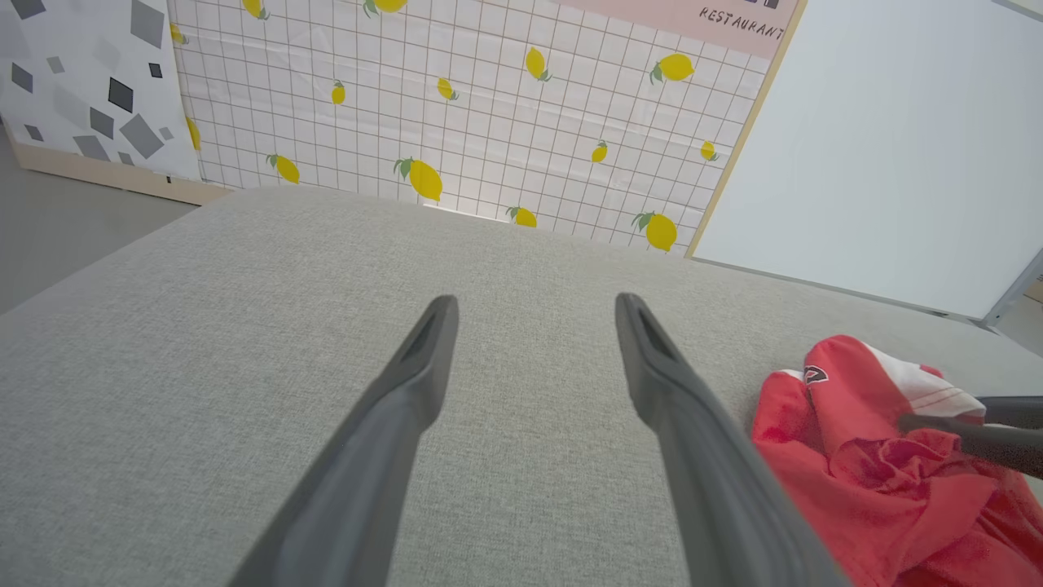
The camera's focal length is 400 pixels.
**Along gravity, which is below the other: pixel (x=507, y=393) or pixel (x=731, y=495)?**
Pixel (x=507, y=393).

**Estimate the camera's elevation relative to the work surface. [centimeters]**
19.4 cm.

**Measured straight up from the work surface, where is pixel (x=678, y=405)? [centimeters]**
13.9 cm.

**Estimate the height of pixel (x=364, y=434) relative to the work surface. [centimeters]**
13.0 cm.

